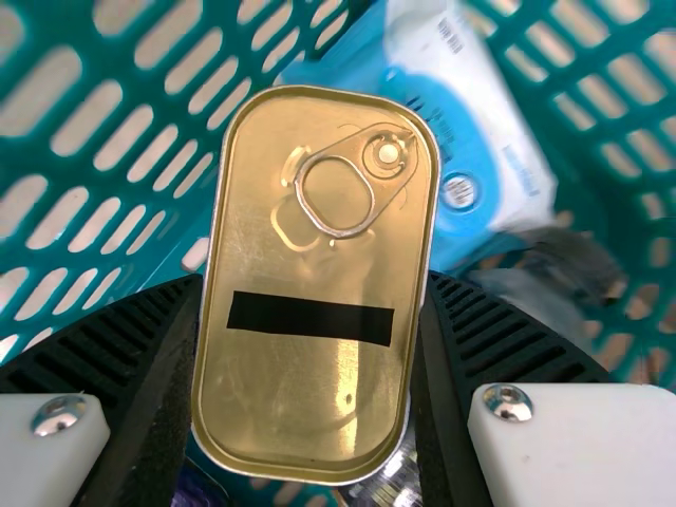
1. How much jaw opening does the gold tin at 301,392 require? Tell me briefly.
Side to side, the width of the gold tin at 301,392 is about 6.0 cm.
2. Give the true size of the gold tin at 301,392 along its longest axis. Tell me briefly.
The real-world length of the gold tin at 301,392 comes to approximately 10.7 cm.
